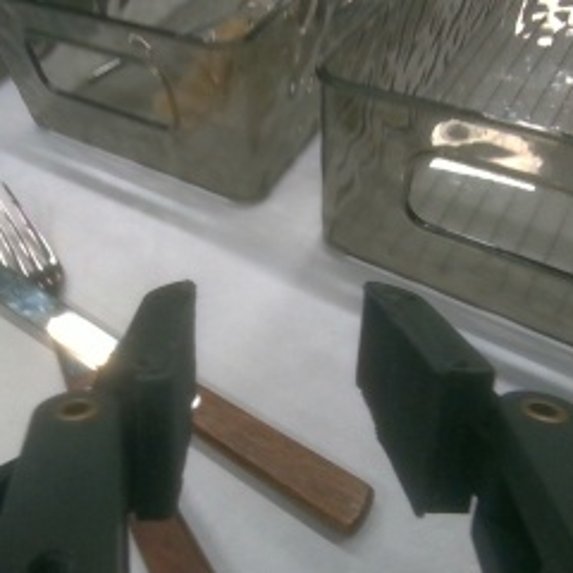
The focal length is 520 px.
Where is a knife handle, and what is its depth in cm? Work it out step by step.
Pixel: (318, 483)
Edges: (265, 480), (290, 439)
Span in pixels = √((290 - 265)² + (480 - 439)²) = 48 px
Real span ≈ 1.4 cm
Distance = focal length × real span / span in pixels = 520 × 1.4 / 48 = 15.2 cm
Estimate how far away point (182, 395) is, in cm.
7.9
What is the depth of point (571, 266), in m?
0.191
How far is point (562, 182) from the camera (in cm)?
13.4
